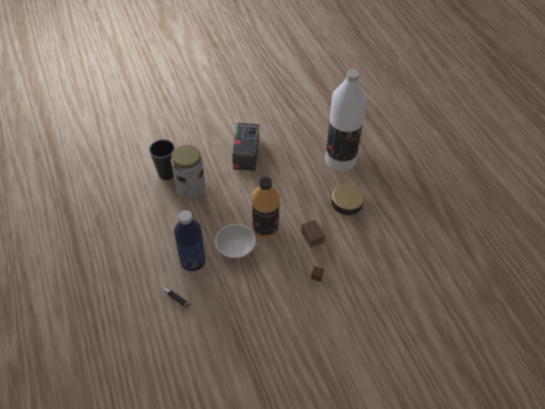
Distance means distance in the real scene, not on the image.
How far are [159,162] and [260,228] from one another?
0.325 metres

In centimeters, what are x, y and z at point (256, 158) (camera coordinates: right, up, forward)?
(-4.4, 13.0, 169.4)

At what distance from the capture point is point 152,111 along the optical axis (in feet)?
5.999

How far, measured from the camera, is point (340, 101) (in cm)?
150.6

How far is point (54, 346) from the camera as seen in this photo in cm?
135.8

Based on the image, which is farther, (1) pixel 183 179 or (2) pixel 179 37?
(2) pixel 179 37

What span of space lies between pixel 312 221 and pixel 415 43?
2.840 feet

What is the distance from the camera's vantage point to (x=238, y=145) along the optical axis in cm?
165.3

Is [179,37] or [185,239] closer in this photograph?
[185,239]

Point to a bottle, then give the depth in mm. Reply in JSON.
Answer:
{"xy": [266, 210], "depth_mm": 1450}

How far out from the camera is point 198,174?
5.119 ft

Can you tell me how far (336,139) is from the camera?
1597 millimetres

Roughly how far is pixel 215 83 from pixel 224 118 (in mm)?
165

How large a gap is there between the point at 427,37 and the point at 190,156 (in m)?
1.011

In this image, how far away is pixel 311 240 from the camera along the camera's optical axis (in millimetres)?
1502

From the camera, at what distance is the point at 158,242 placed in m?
1.534

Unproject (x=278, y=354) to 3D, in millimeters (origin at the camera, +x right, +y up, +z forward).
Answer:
(14, -334, 1352)

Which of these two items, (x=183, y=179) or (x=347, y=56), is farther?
(x=347, y=56)
